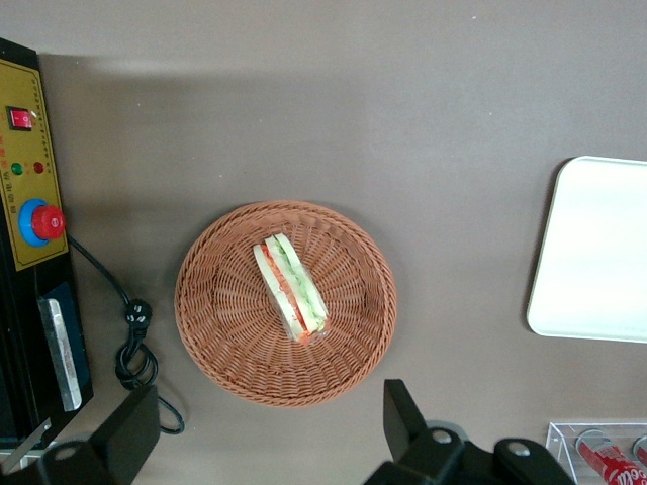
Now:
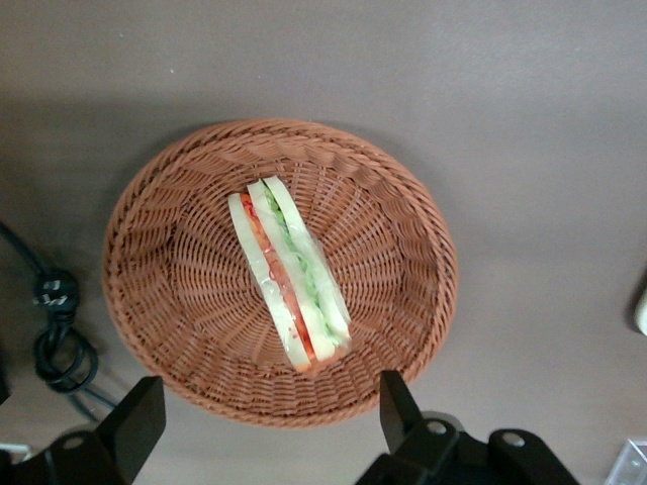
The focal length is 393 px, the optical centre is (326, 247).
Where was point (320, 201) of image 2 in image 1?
[309, 248]
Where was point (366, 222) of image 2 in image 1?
[338, 260]
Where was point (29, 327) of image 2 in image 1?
[113, 344]
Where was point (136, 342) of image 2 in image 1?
[192, 343]
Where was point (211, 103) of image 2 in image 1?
[243, 192]
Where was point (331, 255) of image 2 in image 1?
[317, 282]
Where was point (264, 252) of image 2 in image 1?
[276, 275]
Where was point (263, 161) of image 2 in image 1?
[274, 225]
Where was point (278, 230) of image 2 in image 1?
[284, 263]
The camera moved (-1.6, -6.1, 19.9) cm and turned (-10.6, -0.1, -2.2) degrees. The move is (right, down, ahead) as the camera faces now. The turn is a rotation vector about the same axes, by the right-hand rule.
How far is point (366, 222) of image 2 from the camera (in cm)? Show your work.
Same point in image 1: (338, 260)
Lens distortion: small
Without the rotation = (338, 260) rotated by (10.6, 0.1, 2.2) degrees = (340, 187)
Parallax in y = 187 - 222 = -35 px
Pixels from centre = 187 - 247 = -60 px
Depth = (focal length * move down - pixels from centre * move ahead) / parallax = (393 * (-6.1) - (-60) * 19.9) / (-35) = (-2397.3 - (-1194)) / (-35) = -1203.3 / (-35) = 34.4 cm
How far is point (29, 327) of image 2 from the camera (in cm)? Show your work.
Same point in image 1: (113, 344)
Lens distortion: small
Without the rotation = (113, 344) rotated by (10.6, 0.1, 2.2) degrees = (117, 261)
Parallax in x = 117 - 29 = 88 px
Pixels from centre = 117 - 326 = -209 px
Depth = (focal length * move right - pixels from centre * move ahead) / parallax = (393 * (-1.6) - (-209) * 19.9) / 88 = (-628.8 - (-4159.1)) / 88 = 3530.3 / 88 = 40.1 cm
